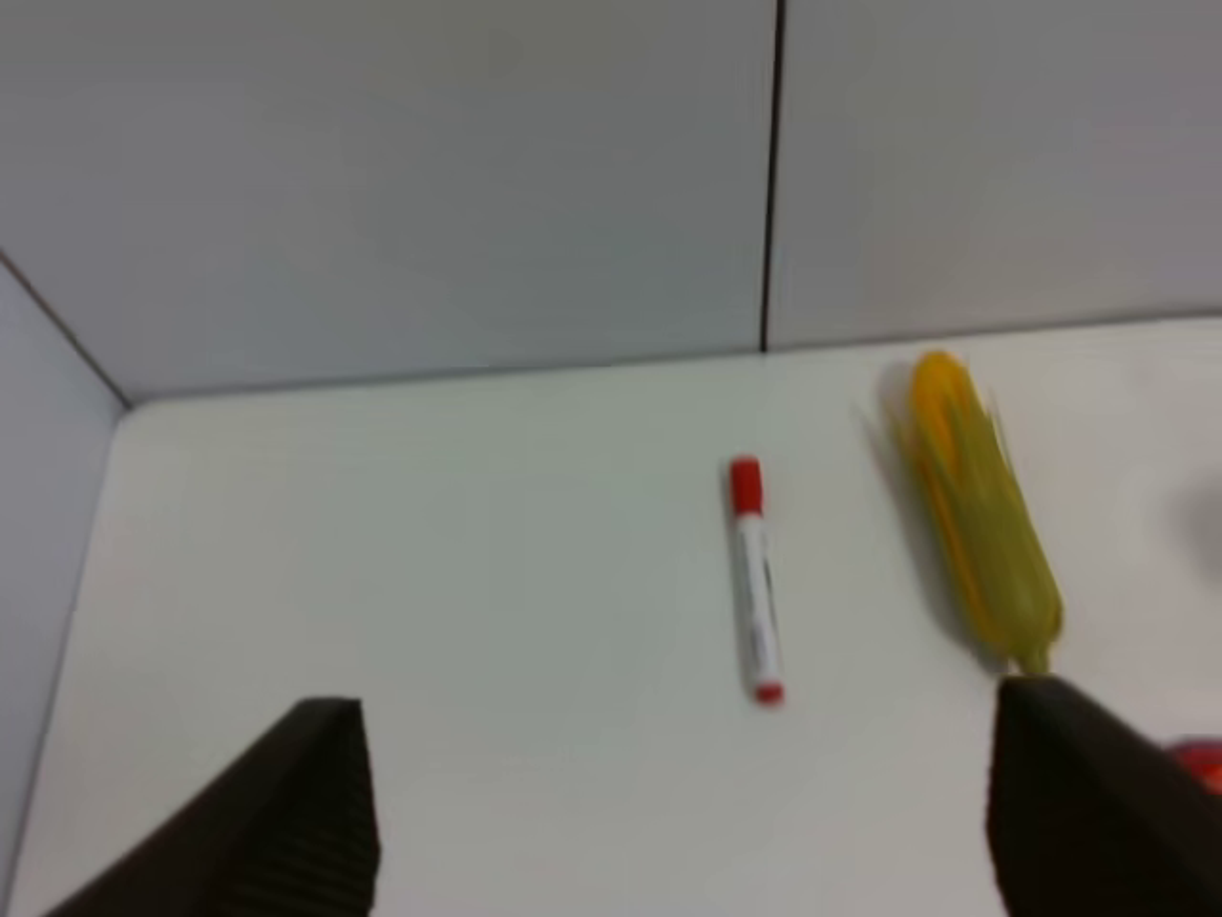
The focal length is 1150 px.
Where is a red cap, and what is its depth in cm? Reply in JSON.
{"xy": [745, 469], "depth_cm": 65.8}
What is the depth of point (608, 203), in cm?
60.2
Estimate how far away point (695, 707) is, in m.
0.602
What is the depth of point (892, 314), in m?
0.678
